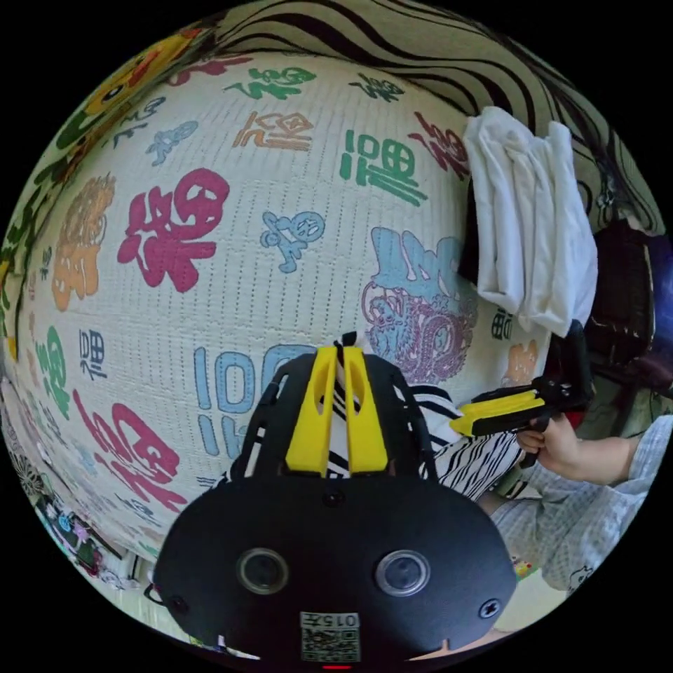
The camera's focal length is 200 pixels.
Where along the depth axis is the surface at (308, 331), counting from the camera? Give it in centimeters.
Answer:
Looks like 18.8 cm.
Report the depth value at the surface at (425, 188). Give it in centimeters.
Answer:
Roughly 19.0 cm.
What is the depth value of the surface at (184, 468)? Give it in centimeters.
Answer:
The surface at (184, 468) sits about 17.6 cm away.
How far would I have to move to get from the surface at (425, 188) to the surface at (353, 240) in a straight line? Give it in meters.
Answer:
Estimated: 0.134 m.
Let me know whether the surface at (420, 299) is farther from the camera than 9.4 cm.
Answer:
yes
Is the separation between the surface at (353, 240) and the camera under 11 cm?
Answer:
no
